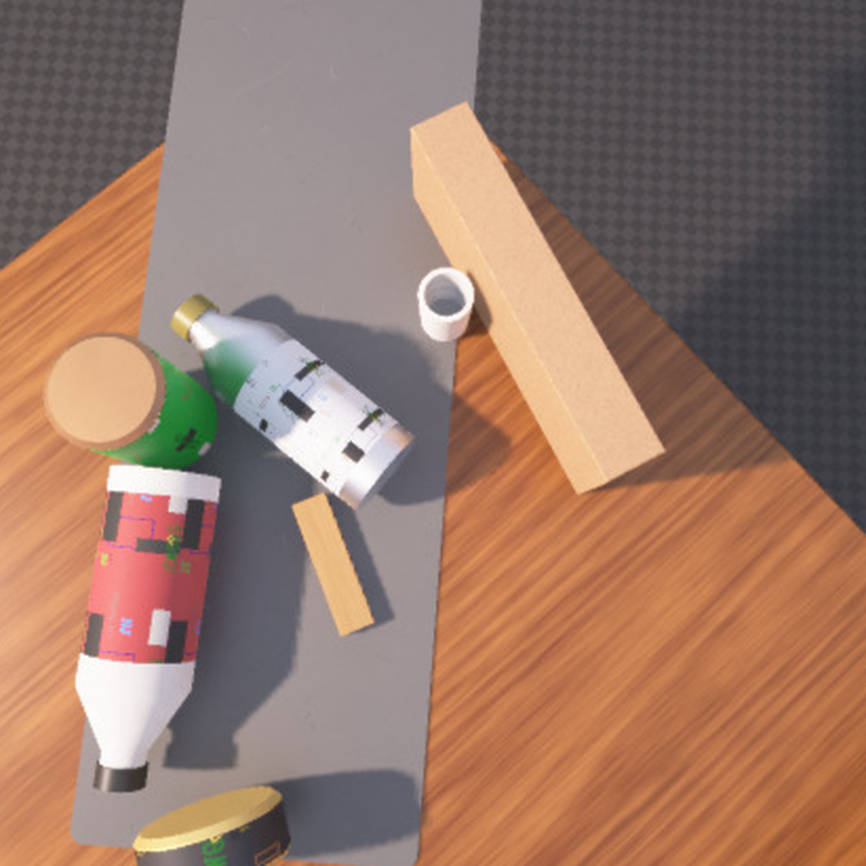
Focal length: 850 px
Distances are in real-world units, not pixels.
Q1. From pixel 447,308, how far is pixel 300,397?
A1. 13.0 centimetres

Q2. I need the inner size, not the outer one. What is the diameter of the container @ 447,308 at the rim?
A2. 2.9 centimetres

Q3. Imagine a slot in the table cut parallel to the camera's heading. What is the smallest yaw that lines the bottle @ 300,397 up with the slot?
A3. 51 degrees

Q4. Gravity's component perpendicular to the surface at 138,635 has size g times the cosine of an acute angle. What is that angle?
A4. 14 degrees

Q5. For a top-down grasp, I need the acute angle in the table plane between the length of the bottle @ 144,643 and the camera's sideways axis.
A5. 84 degrees

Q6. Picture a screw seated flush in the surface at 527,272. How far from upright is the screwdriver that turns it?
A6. 0 degrees

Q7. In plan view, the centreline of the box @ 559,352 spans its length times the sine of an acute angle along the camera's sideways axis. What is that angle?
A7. 27 degrees

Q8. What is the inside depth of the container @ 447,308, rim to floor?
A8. 5.2 centimetres

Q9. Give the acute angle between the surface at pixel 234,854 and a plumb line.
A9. 60 degrees

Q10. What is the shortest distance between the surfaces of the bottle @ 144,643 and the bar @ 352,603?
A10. 4.7 centimetres

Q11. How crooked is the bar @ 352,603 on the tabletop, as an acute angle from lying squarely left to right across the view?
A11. 68 degrees

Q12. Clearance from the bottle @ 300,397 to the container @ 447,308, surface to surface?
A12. 6.3 centimetres

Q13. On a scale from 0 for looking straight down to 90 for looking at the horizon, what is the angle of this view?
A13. 8 degrees

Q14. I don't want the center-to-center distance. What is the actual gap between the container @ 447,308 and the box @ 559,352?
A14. 0.5 centimetres

